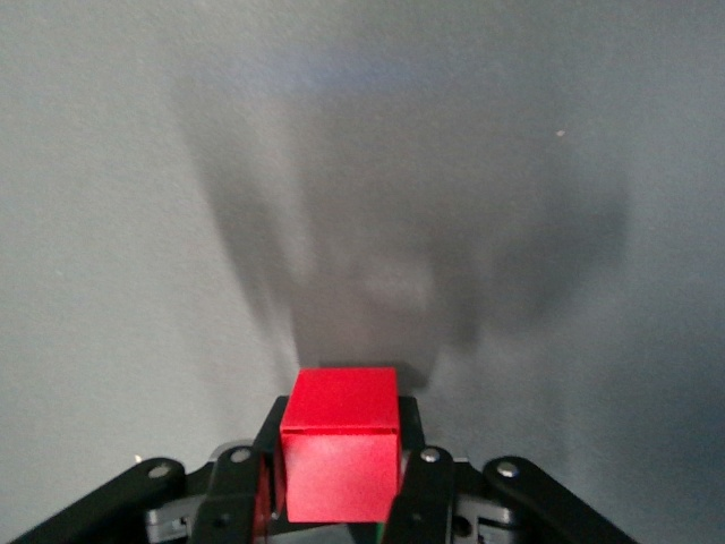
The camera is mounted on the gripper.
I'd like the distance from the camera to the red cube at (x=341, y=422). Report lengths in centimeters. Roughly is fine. About 13 centimeters.
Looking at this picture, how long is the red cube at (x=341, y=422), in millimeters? close to 47 millimeters
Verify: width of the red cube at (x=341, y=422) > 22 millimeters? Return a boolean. True
